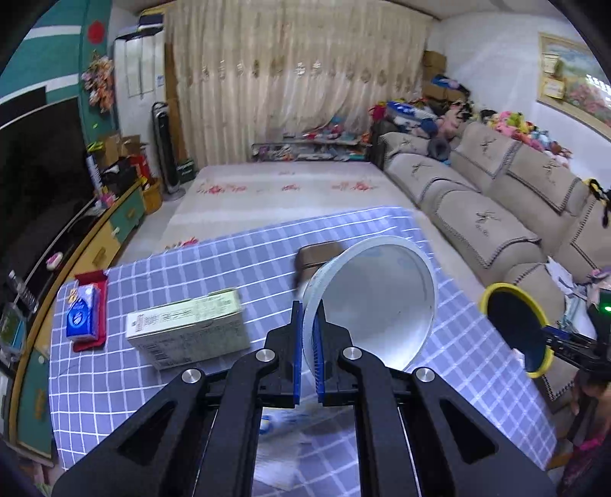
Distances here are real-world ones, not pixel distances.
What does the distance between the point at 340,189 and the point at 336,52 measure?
169.9 cm

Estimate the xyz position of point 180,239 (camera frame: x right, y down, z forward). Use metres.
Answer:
(-0.732, -0.075, 1.260)

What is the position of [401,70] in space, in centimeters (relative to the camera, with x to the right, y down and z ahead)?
(116.6, -215.7, 199.6)

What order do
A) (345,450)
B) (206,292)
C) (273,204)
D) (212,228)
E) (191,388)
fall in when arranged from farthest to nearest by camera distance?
1. (273,204)
2. (212,228)
3. (206,292)
4. (345,450)
5. (191,388)

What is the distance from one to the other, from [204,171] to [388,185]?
177.4 cm

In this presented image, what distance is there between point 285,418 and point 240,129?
8.966ft

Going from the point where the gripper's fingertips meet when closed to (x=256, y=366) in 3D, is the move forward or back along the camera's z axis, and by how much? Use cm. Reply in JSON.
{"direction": "back", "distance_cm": 6.1}

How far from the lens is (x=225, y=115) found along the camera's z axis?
86.19 inches

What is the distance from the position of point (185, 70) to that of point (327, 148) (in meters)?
1.859

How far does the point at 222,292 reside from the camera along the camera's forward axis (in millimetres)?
210

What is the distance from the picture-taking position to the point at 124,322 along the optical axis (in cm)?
23.8

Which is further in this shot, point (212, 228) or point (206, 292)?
point (212, 228)

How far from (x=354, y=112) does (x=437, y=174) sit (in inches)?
58.71

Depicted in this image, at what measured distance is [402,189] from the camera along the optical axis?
1801 mm

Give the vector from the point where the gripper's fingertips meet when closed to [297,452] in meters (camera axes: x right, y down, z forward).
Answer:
(-0.005, 0.145, 0.024)

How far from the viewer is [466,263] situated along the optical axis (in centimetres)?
112.9

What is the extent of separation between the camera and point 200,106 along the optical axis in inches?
80.74

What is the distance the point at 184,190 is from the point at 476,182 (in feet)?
8.754

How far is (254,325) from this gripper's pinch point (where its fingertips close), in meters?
0.152

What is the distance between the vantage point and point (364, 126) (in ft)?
8.179

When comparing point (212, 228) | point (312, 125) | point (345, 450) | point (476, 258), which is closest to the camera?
point (345, 450)

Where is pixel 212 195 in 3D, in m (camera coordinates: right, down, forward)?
(-0.697, -0.436, 1.685)

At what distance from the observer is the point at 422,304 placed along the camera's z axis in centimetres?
13.4

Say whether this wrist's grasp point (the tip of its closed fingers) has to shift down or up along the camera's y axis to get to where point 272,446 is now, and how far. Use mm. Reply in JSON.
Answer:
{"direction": "down", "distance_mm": 141}

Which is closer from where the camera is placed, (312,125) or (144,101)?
(144,101)

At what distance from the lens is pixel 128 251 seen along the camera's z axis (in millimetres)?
1375

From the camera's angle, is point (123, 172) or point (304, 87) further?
point (304, 87)
